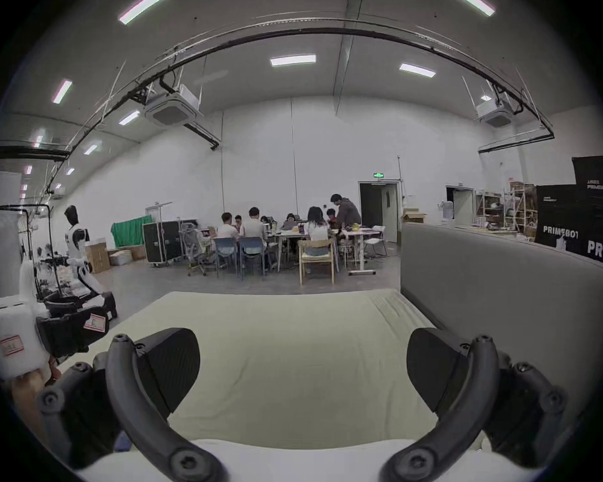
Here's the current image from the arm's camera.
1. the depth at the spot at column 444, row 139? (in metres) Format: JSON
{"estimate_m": 5.344}
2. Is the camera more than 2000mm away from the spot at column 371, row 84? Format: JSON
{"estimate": true}
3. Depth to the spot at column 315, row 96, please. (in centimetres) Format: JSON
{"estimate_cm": 541.1}
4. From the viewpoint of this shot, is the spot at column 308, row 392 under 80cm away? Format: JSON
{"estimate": true}
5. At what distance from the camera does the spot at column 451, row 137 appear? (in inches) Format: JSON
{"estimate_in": 208.3}
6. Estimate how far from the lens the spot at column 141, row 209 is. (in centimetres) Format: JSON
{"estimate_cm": 620.9}
